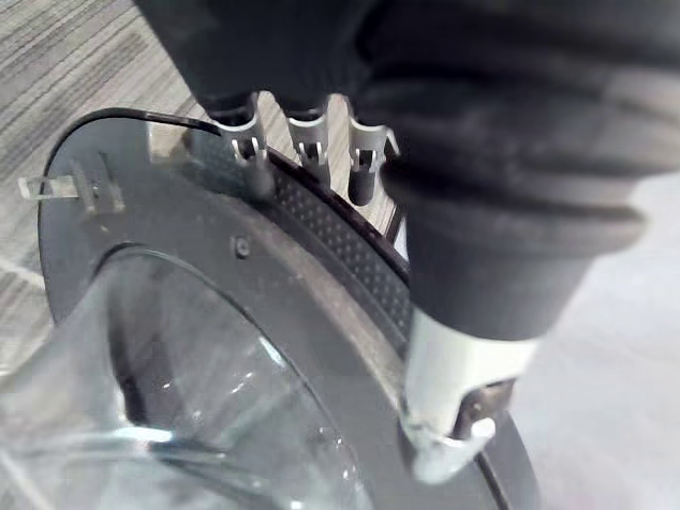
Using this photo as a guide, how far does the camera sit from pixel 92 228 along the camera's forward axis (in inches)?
7.49

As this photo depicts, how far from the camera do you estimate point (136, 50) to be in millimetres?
579

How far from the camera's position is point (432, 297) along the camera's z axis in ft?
0.200

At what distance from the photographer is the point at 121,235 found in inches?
7.05

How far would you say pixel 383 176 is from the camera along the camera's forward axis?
6.1 centimetres

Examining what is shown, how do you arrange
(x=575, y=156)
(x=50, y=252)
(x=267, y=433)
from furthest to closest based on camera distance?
(x=50, y=252) → (x=267, y=433) → (x=575, y=156)

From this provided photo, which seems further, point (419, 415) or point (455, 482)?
point (455, 482)

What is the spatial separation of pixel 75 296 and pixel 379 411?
0.221m

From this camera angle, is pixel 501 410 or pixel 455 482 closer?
pixel 501 410

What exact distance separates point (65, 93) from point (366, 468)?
0.648m

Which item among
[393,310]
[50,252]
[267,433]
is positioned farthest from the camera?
[50,252]

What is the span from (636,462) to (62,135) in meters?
0.943

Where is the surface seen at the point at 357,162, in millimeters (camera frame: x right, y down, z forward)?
(9, -47, 164)

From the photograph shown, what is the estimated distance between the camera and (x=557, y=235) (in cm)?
4.5

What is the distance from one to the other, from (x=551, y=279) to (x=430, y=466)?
0.192 ft

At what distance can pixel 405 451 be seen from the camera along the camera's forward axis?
84 mm

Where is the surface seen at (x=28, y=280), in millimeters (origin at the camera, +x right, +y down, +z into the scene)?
(-431, 35, 460)

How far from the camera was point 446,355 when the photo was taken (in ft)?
0.211

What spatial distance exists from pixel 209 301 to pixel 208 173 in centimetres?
6.0

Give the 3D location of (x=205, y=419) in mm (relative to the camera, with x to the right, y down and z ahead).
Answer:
(-86, 105, 208)

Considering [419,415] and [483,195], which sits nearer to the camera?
[483,195]

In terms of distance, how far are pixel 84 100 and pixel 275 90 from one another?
0.621 metres

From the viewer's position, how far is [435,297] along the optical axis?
0.197ft
